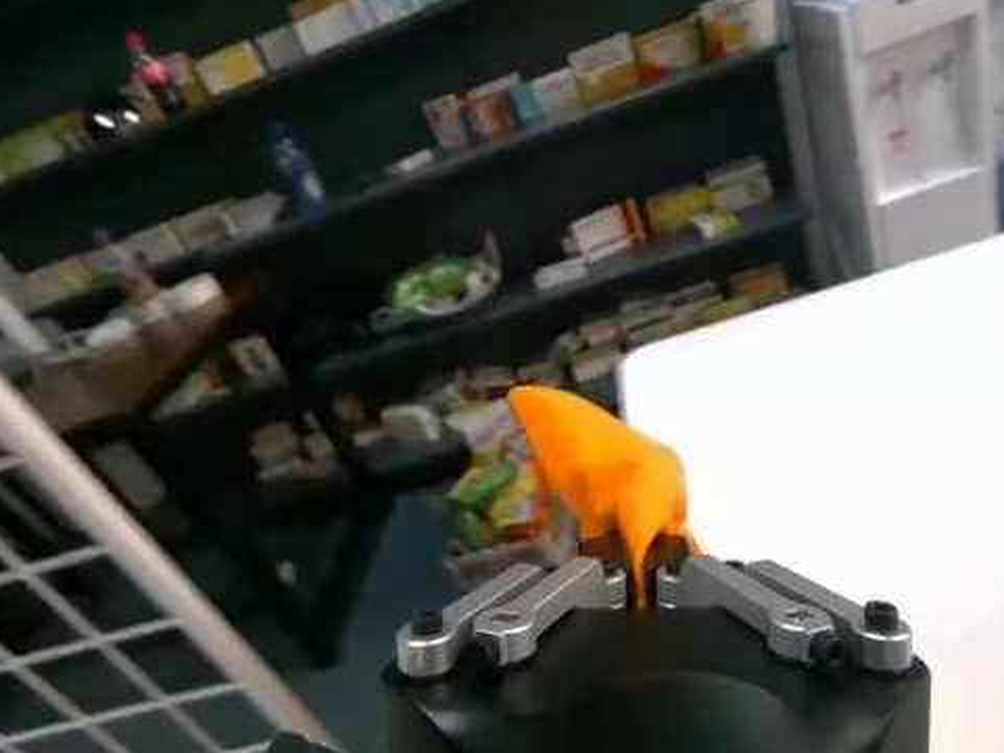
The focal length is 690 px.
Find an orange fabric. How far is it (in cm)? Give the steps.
Location: (614, 472)
Edges: (566, 503), (630, 428)
Size in pixels = √((630 - 566)² + (503 - 428)²) = 99 px
Actual size ≈ 3.7 cm
Distance = focal length × actual size / size in pixels = 690 × 3.7 / 99 = 25.8 cm
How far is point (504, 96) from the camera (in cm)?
170.8
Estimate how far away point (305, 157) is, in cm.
166.1
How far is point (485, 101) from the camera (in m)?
1.704
